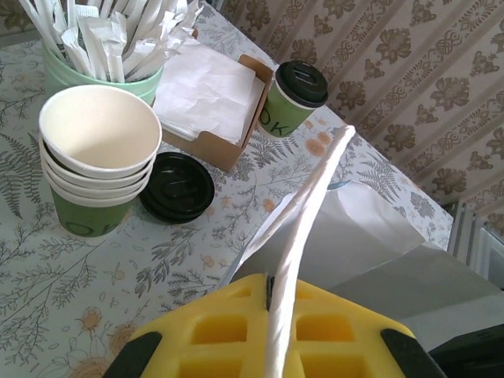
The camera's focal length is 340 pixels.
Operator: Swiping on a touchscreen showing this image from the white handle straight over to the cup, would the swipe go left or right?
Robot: left
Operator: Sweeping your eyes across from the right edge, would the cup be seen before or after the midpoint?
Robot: after
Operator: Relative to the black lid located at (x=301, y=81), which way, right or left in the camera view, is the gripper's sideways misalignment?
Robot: left
